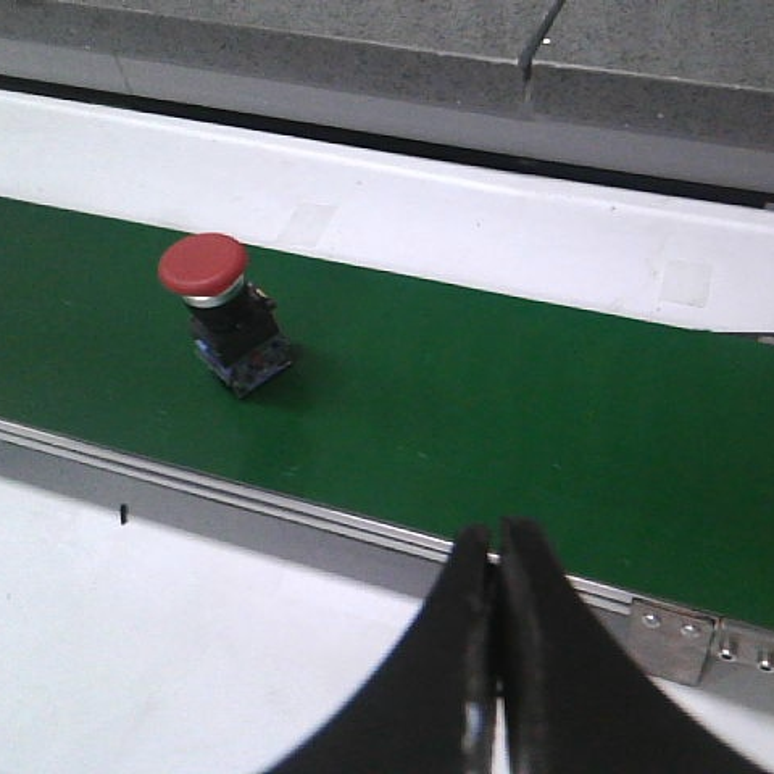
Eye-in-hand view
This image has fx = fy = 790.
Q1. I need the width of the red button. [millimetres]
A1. 35

